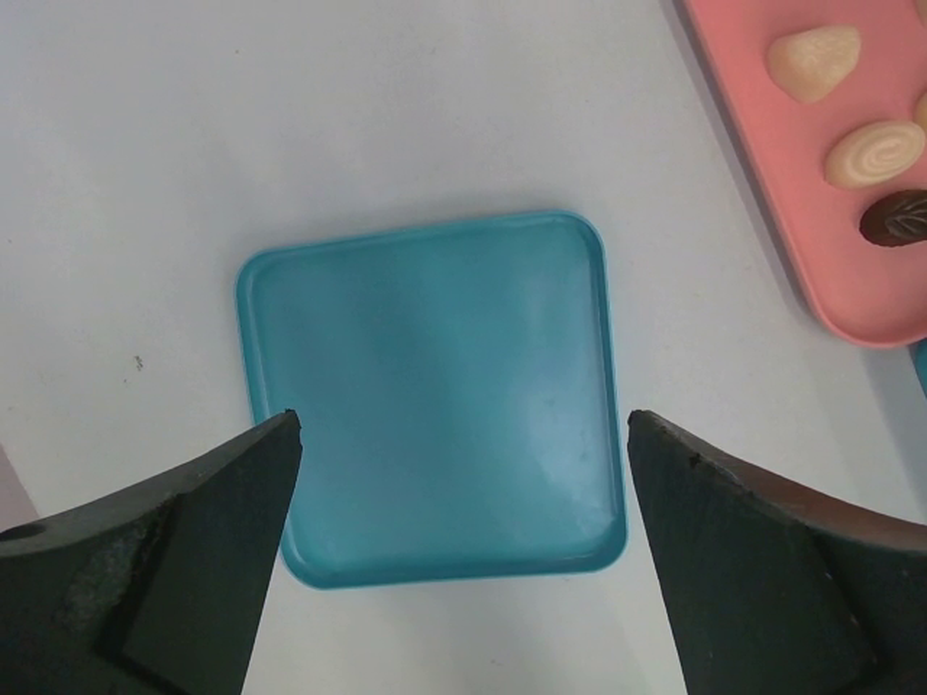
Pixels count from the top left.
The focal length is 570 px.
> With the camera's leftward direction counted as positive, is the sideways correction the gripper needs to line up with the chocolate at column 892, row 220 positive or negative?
Negative.
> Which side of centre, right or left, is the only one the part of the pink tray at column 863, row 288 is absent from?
Left.
